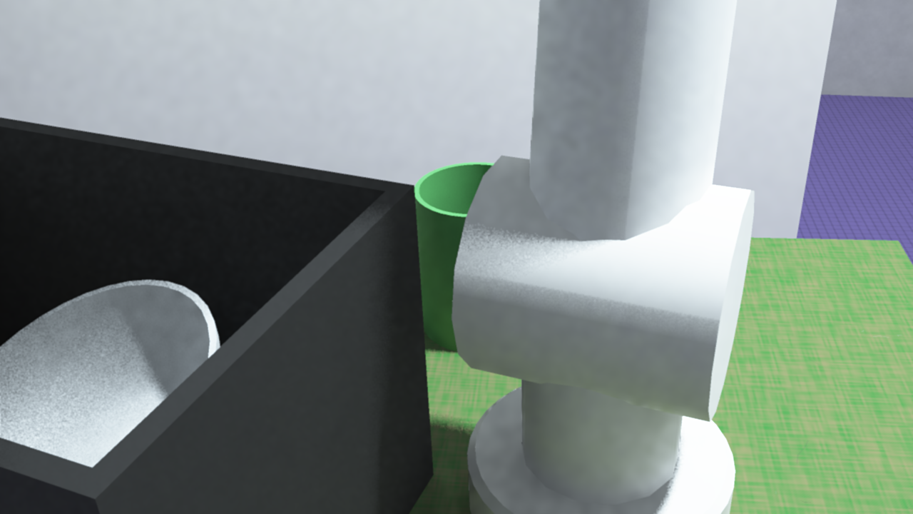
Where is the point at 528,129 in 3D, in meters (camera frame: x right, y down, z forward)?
(0.077, -0.135, 1.004)

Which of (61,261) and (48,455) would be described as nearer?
(48,455)

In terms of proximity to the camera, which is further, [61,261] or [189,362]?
[61,261]

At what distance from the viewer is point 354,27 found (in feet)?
3.173

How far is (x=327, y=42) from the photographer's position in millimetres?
979

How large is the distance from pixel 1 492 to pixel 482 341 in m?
0.189

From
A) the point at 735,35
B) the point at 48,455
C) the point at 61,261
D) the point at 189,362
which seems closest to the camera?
the point at 48,455

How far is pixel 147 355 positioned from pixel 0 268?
0.539ft

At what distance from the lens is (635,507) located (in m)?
0.427

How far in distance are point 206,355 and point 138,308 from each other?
0.050m

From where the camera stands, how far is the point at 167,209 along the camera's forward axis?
18.44 inches

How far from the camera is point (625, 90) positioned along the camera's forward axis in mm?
345

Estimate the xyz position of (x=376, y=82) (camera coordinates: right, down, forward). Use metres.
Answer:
(-0.084, -0.183, 0.995)

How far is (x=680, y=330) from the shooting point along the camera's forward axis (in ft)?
1.166

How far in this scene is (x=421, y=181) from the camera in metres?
0.580

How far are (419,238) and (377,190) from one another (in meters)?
0.166

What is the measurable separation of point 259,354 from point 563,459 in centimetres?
16.6

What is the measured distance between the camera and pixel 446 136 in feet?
3.342

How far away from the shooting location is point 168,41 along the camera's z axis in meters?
0.997

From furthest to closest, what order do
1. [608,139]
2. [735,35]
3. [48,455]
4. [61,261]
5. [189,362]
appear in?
[735,35]
[61,261]
[189,362]
[608,139]
[48,455]

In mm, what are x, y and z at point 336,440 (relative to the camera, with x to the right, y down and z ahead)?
(-49, 74, 385)

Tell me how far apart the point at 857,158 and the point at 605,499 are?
2.582 meters

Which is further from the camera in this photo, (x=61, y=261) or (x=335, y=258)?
(x=61, y=261)
